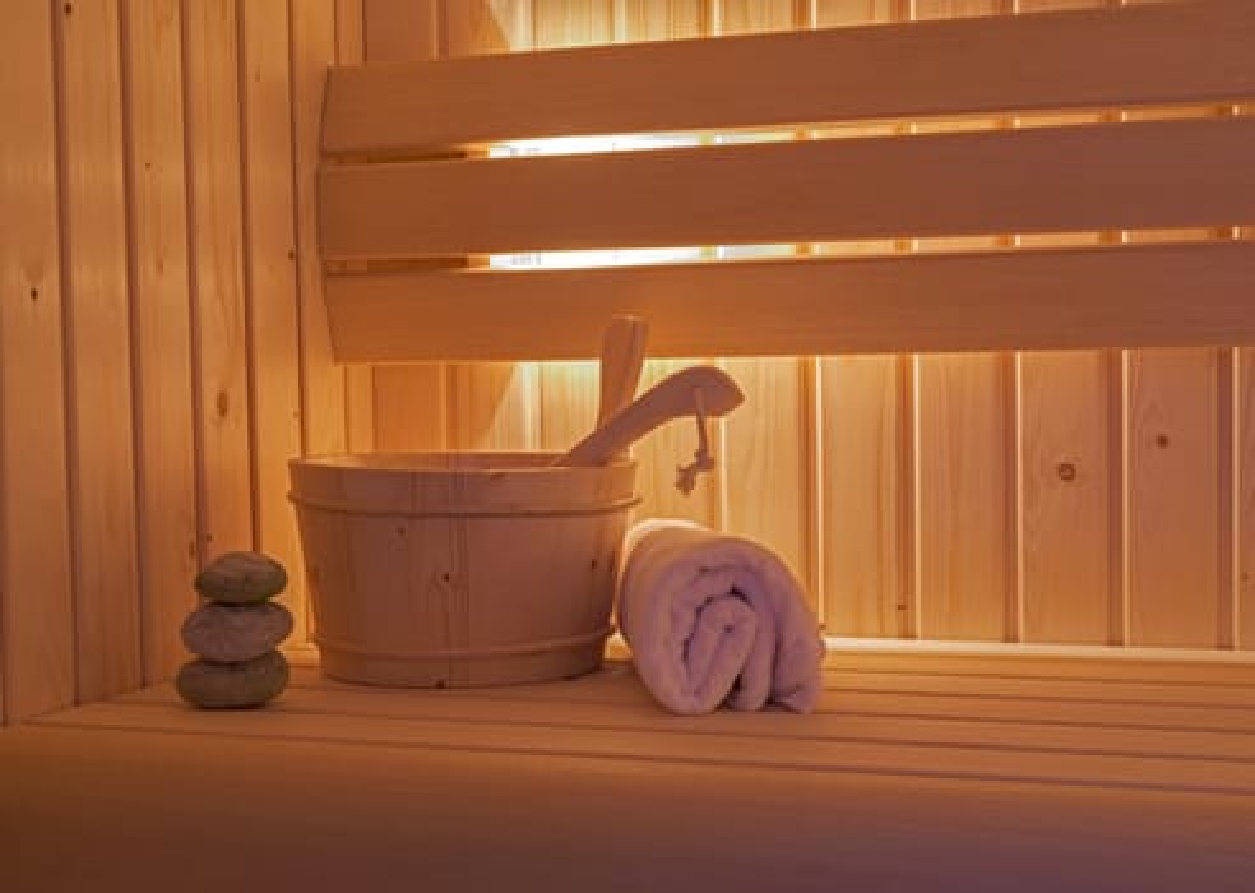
<question>I need the width of the rolled white towel at <715, 621>. In metres, please.</question>
<answer>0.14</answer>
<question>Width of the wooden bucket at <460, 565> greater than 0.1 metres? Reply YES or NO.</question>
<answer>YES.</answer>
<question>Which of these is bigger in the real scene: the stacked stone at <235, 634> or the gray stone at <235, 631>?</question>
<answer>stacked stone</answer>
<question>teleop here, will the stacked stone at <235, 634> fit between the pads at 0.17 metres open? Reply YES or NO.</question>
<answer>YES.</answer>
<question>distance the wooden bucket at <460, 565> and the gray stone at <235, 631>
In metres, please.</question>
<answer>0.18</answer>
<question>Can you measure the rolled white towel at <715, 621> to the stacked stone at <235, 634> in metres?</question>
<answer>0.36</answer>
